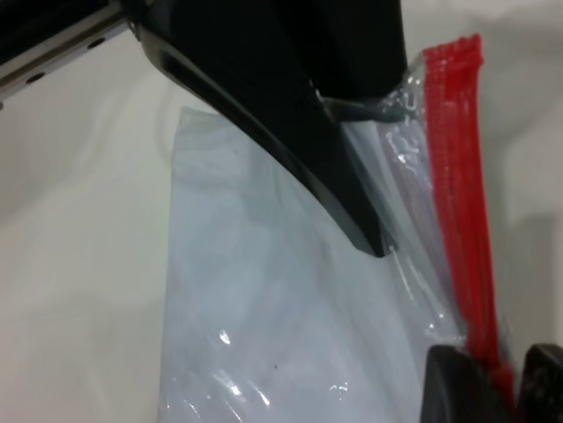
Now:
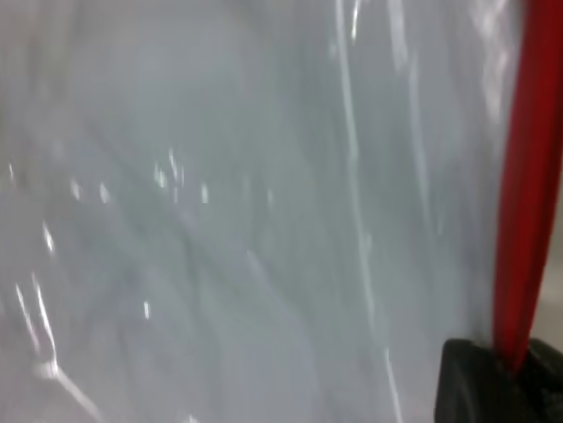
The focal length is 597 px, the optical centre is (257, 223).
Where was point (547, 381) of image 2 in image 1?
on the gripper
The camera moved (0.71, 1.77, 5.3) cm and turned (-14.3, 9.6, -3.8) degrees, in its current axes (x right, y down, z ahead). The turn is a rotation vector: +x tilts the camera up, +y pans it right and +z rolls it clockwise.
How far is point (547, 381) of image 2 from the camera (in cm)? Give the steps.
Same point in image 1: it moves with the camera, so can't triangulate
Estimated depth ≈ 10.6 cm
